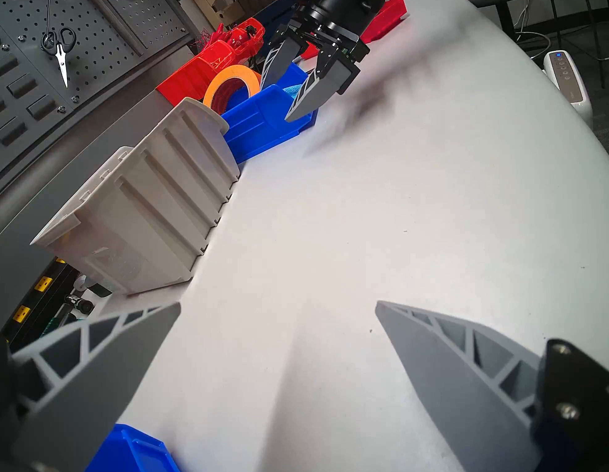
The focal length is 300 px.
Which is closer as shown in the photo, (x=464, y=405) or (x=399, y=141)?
(x=464, y=405)

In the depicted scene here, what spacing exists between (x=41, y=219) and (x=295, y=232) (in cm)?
40.3

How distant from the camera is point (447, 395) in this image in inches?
2.99

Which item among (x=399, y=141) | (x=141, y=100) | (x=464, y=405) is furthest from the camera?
(x=141, y=100)

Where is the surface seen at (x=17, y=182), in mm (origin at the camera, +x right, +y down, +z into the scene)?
(-452, -83, 383)

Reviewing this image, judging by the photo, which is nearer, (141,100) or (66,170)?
(66,170)

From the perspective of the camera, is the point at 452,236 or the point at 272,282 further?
the point at 272,282

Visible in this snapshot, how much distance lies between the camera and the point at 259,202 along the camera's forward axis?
0.332 meters

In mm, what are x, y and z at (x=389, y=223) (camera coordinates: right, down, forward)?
(60, -9, 213)

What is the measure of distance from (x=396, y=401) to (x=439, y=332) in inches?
2.90

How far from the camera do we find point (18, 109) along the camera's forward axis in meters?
0.378

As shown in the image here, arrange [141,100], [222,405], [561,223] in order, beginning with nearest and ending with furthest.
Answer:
[561,223] → [222,405] → [141,100]

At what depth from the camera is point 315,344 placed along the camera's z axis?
0.581 feet

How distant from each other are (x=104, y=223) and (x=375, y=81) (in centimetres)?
37.1

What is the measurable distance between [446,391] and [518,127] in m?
0.214

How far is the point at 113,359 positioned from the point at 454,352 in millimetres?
86

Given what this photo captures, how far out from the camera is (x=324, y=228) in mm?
243

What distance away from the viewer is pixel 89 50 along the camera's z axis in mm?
494

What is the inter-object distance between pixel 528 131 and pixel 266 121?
30.5 cm

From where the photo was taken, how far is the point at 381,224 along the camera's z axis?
215 mm

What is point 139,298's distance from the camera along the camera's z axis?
1.078ft

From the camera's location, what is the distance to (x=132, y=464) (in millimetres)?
151

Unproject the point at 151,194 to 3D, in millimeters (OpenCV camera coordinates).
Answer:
(-146, -40, 271)
